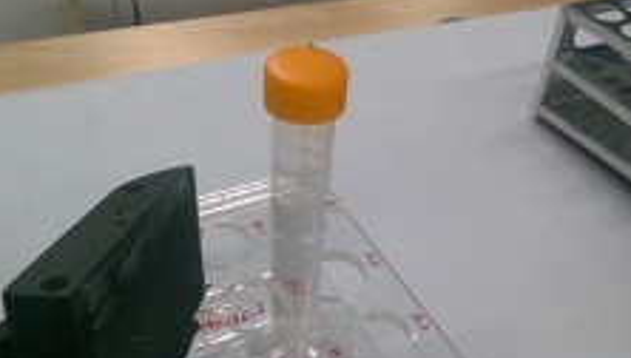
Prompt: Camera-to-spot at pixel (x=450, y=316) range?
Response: About 24.6 centimetres

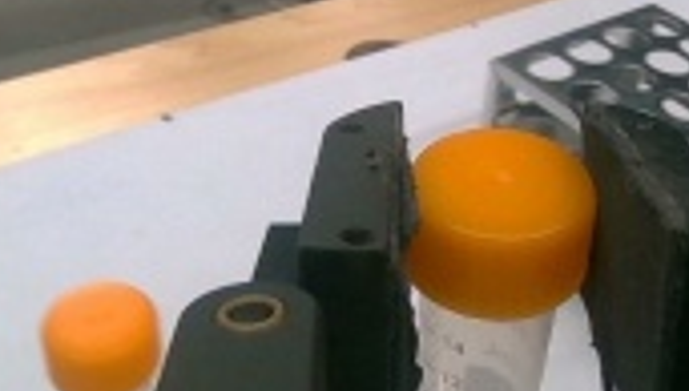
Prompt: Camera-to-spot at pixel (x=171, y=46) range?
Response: About 51.7 centimetres

